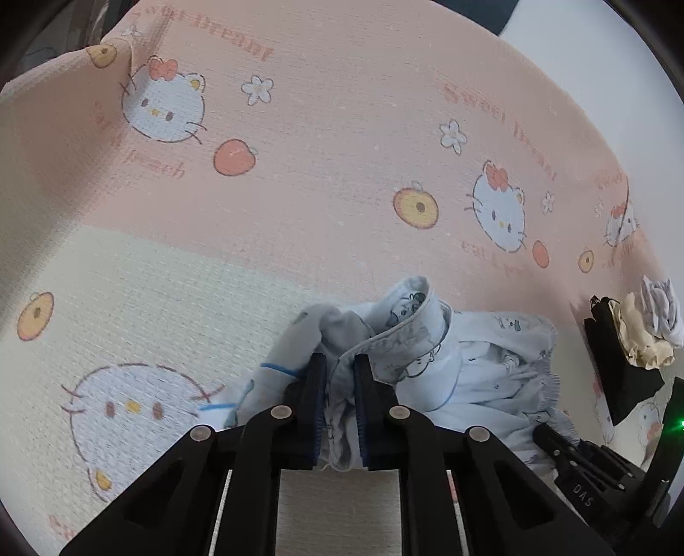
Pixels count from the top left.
**Question:** Depth difference? the spot at pixel <513, 253> vs. the spot at pixel <191, 183>.
A) 189 millimeters
B) 115 millimeters
**Answer:** B

**Question:** distance from camera to the spot at pixel <371, 404>?
A) 85 millimeters
B) 40 millimeters
C) 19 millimeters
D) 180 millimeters
**Answer:** A

**Question:** What distance separates the spot at pixel <393, 488> from the camera?
A) 68 millimeters
B) 134 millimeters
C) 266 millimeters
**Answer:** B

